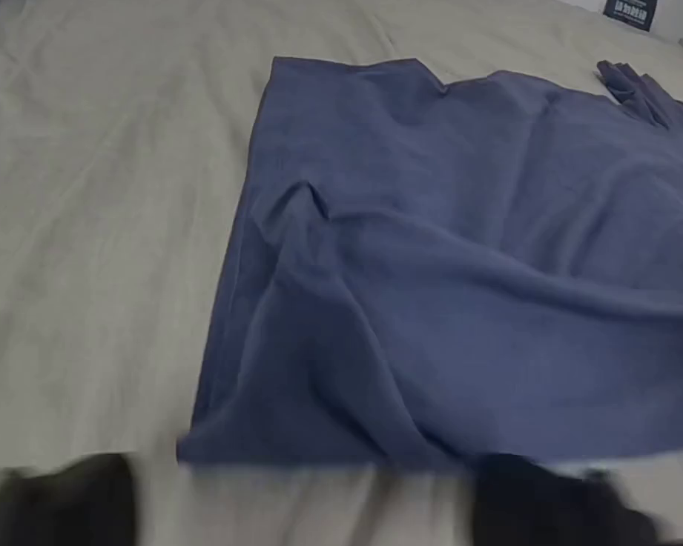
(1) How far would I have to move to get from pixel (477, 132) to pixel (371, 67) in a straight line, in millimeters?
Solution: Around 116 mm, point to point.
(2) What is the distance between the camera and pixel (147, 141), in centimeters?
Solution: 28.4 cm.
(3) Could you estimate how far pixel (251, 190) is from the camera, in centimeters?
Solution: Approximately 25.5 cm.
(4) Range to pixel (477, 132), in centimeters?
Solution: 32.1 cm from the camera.
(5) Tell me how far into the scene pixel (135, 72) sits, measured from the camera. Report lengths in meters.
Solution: Its depth is about 0.356 m.
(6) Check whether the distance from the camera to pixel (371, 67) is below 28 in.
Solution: Yes.
